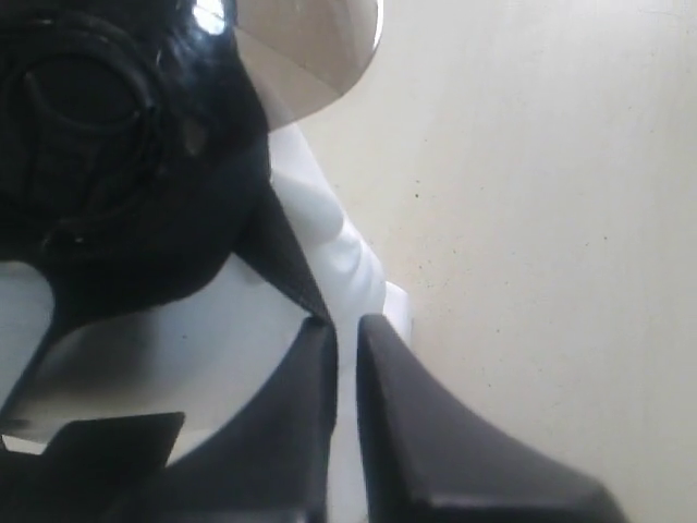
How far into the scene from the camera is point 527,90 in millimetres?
435

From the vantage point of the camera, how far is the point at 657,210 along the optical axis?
13.92 inches

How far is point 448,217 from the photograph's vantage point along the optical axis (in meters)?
0.408

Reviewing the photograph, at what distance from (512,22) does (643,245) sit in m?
0.239

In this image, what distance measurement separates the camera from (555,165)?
395 mm

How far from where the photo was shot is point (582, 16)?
449mm

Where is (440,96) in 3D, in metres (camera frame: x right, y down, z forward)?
(0.082, -0.124, 0.471)

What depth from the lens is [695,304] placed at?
31.9 cm

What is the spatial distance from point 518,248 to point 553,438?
0.125 metres

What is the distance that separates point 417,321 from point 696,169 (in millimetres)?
209

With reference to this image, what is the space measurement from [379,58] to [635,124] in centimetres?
24.3

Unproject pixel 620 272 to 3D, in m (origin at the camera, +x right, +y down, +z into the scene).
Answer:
(0.174, 0.023, 0.343)

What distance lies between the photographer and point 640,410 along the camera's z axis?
30.4 centimetres

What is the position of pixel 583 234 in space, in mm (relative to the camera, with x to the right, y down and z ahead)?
(159, -2, 363)

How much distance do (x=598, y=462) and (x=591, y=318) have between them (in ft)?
0.275

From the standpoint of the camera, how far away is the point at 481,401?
33.8 cm

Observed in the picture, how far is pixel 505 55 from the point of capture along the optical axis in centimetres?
46.3

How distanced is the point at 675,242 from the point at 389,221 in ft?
0.636
